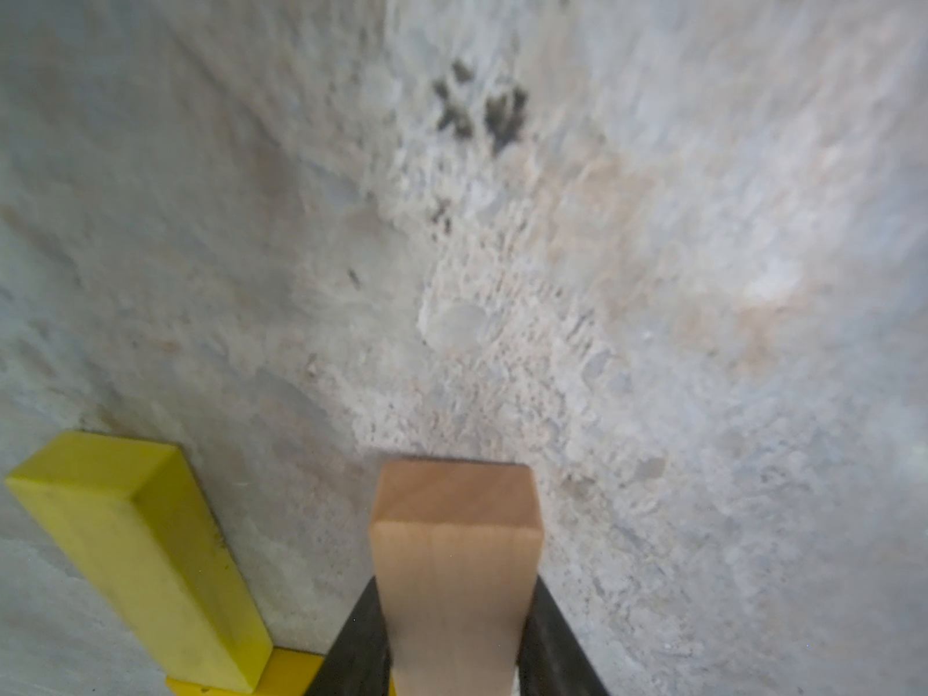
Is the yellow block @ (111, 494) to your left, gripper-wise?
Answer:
Yes.
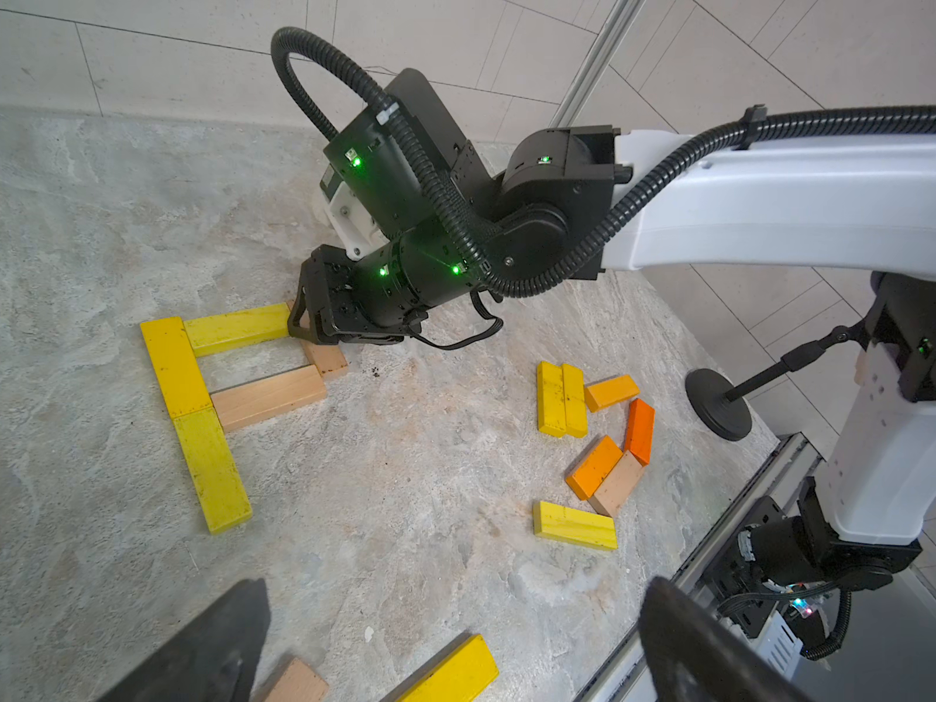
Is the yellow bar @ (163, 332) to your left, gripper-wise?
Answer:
Yes.
